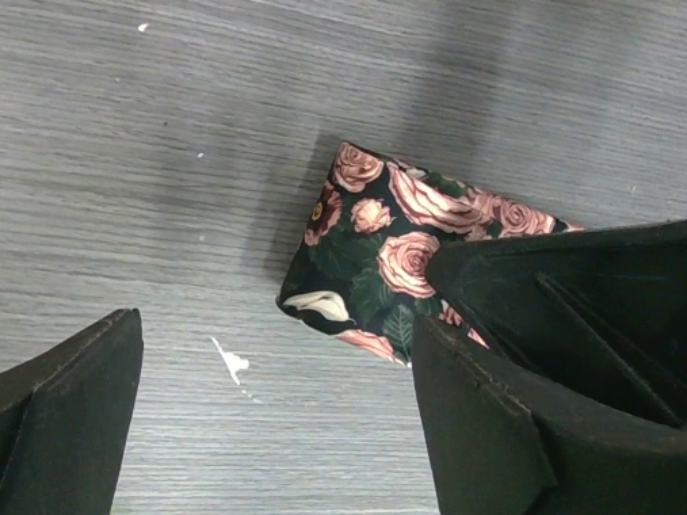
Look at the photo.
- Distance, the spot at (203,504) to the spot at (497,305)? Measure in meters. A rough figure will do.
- 0.16 meters
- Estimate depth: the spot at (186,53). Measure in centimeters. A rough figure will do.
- 19 centimeters
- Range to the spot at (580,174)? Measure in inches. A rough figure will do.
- 10 inches
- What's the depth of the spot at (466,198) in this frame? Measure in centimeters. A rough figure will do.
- 19 centimeters
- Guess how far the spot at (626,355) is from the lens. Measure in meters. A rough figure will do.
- 0.14 meters
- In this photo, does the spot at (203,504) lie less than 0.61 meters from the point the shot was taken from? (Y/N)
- Y
